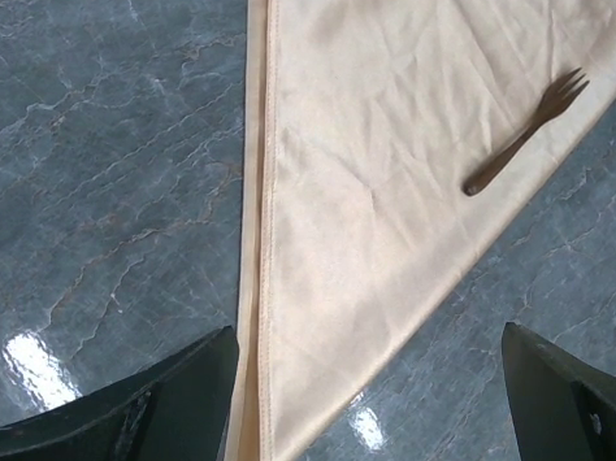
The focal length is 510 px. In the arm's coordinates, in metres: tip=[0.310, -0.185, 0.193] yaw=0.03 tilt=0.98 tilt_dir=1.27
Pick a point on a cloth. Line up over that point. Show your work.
Cloth: pixel (397, 70)
Spot straight below the gripper: (242, 312)
Error right in the image ≈ 0.108 m
Error up in the image ≈ 0.170 m
Image right, in the arm's axes = (cos(yaw), sin(yaw)) = (cos(0.03), sin(0.03)) = (1.000, 0.030)
Image up, in the arm's axes = (-sin(yaw), cos(yaw)) = (-0.030, 1.000)
Move = error right × image right + error up × image up = 0.108 × (1.000, 0.030) + 0.170 × (-0.030, 1.000) = (0.103, 0.173) m
Goal = tip + move = (0.310, -0.185) + (0.103, 0.173) = (0.413, -0.012) m
Distance to move = √(0.103² + 0.173²) = 0.201 m
Lined up before the move (within 0.02 m)? 0.201 ≥ 0.02, so no
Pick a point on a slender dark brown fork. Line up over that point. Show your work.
Slender dark brown fork: pixel (569, 86)
Spot straight below the gripper: (242, 312)
Error right in the image ≈ 0.279 m
Error up in the image ≈ 0.187 m
Image right, in the arm's axes = (cos(yaw), sin(yaw)) = (cos(0.03), sin(0.03)) = (1.000, 0.030)
Image up, in the arm's axes = (-sin(yaw), cos(yaw)) = (-0.030, 1.000)
Move = error right × image right + error up × image up = 0.279 × (1.000, 0.030) + 0.187 × (-0.030, 1.000) = (0.273, 0.195) m
Goal = tip + move = (0.310, -0.185) + (0.273, 0.195) = (0.583, 0.010) m
Distance to move = √(0.273² + 0.195²) = 0.335 m
Lined up before the move (within 0.02 m)? 0.335 ≥ 0.02, so no
